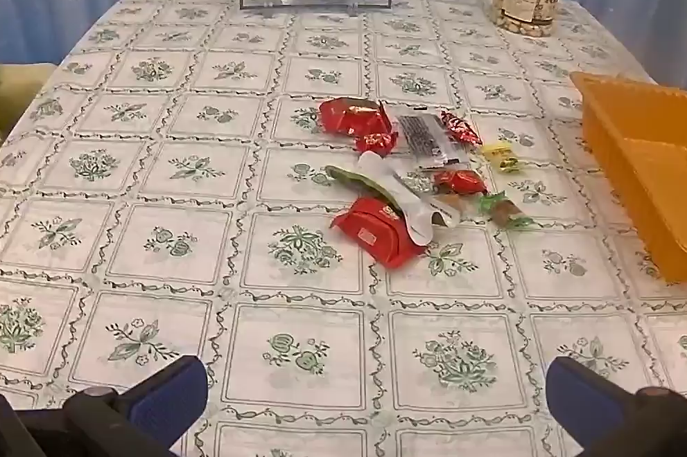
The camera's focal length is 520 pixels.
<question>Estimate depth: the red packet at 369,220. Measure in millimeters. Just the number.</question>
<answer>377</answer>
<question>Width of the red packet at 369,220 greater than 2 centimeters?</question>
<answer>yes</answer>
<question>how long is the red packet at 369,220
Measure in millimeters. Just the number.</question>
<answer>58</answer>
